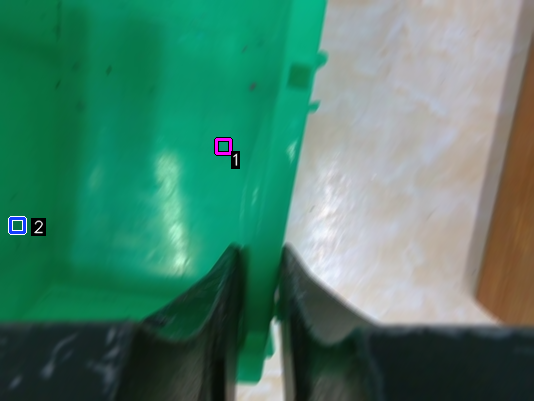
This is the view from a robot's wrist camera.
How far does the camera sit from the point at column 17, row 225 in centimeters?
15.6
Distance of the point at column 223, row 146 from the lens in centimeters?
18.5
